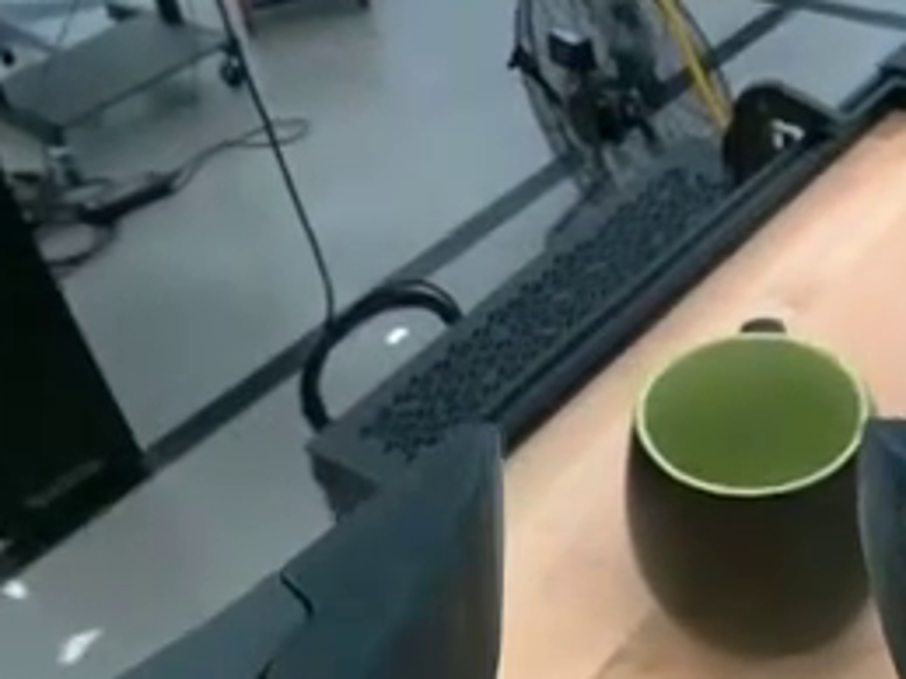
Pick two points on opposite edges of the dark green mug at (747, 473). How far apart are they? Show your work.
Real size ≈ 12.5 cm
Opposite edges: (744, 652), (750, 323)
Apparent size = √((750 − 744)² + (652 − 323)²) = 329 px
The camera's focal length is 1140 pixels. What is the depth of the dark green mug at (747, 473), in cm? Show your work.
Distance = focal length × real size / apparent size = 1140 × 12.5 / 329 = 43.3 cm
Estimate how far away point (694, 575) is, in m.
0.41
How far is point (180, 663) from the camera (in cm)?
6.3
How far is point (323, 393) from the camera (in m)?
1.85
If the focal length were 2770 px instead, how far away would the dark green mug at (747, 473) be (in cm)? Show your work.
Distance = focal length × real size / apparent size = 2770 × 12.5 / 329 = 105.2 cm
